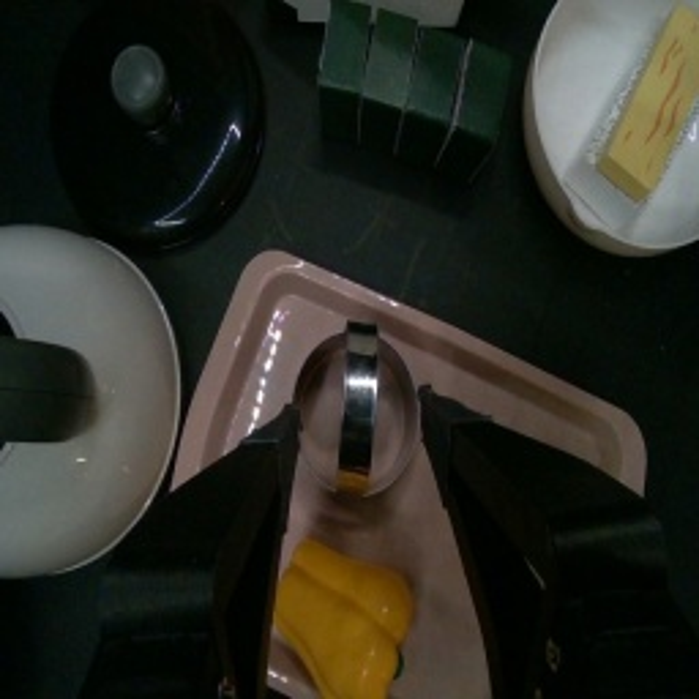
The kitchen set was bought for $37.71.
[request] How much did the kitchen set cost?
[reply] $37.71
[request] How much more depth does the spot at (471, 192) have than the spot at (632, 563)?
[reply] 0.149 m
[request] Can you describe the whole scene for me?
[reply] A black gripper holds a shiny metal ring over a pink tray, which also has a yellow pepper-shaped object on it. Around the tray on a dark surface are a black lid with a grey knob, a pale round lid or pan with a dark handle, some green blocks, and a white bowl. The bowl holds a yellow block with reddish streaks.
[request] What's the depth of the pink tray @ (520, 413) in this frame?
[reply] 0.210 m
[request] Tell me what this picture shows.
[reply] It shows a gripper's view of a metal ring held above a pink tray, with various kitchen-like items on a dark surface around it.
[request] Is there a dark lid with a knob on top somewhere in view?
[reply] Yes, there is.
